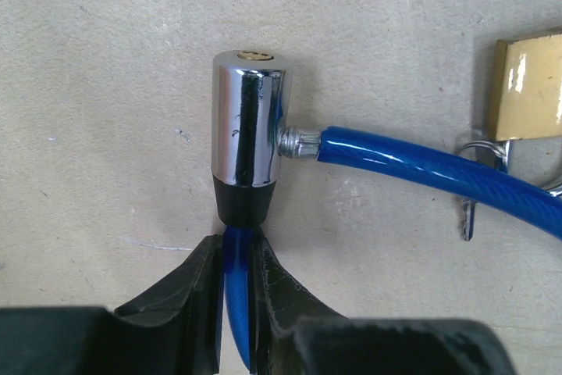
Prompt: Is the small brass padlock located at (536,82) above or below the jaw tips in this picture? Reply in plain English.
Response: The small brass padlock located at (536,82) appears above the jaw tips in the picture.

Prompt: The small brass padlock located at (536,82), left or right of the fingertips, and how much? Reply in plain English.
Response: From here, 93 millimeters to the right.

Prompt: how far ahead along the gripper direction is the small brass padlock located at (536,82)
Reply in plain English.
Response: About 10 millimeters along the axis.

